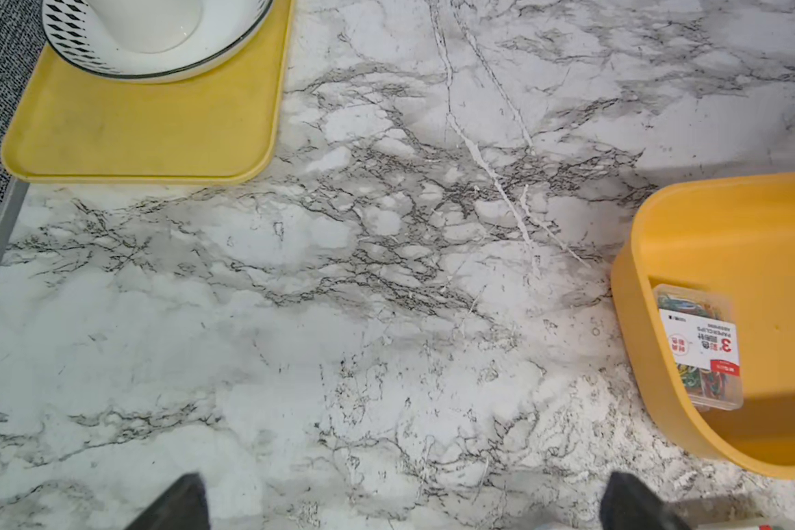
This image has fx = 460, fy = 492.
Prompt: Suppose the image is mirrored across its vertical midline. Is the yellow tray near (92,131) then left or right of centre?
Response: right

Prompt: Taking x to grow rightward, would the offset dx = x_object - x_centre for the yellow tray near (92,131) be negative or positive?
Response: negative

